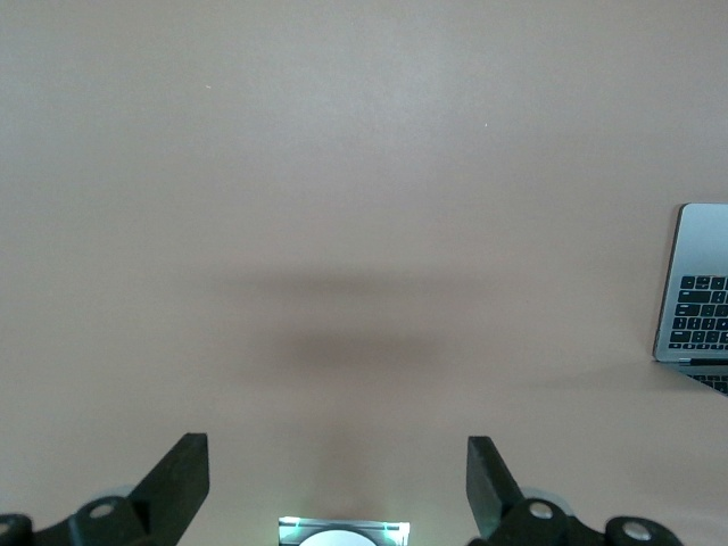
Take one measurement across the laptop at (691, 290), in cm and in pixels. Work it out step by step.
Actual span ≈ 23.4 cm
Edges: (691, 204), (691, 377)
Apparent span = 377 - 204 = 173 px
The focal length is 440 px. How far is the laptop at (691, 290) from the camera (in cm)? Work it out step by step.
Depth = focal length · actual span / apparent span = 440 · 23.4 / 173 = 59.5 cm
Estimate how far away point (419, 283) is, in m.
0.565
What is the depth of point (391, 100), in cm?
51.3
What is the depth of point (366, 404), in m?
0.606
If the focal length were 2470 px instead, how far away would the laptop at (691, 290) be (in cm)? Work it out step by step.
Depth = focal length · actual span / apparent span = 2470 · 23.4 / 173 = 334.1 cm
